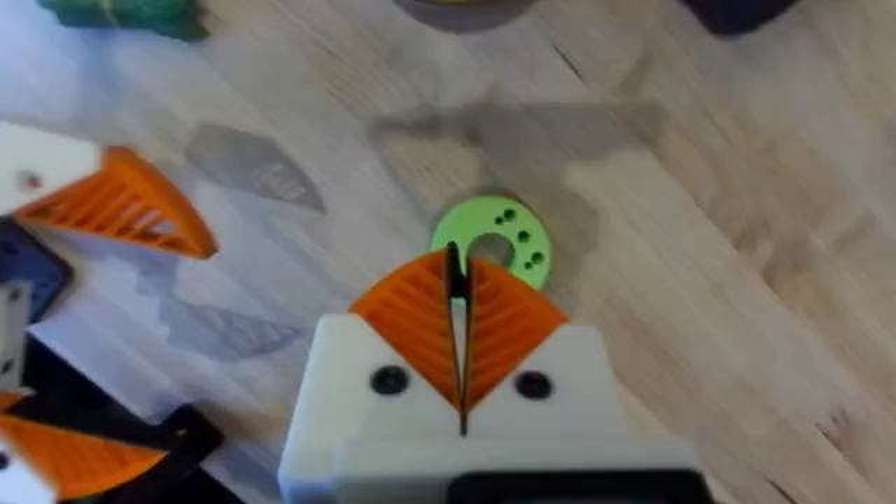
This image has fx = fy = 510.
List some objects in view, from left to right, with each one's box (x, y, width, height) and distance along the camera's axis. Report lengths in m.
dark blue object: [0, 218, 73, 105], 0.388 m
green plastic ring: [431, 196, 121, 94], 0.372 m

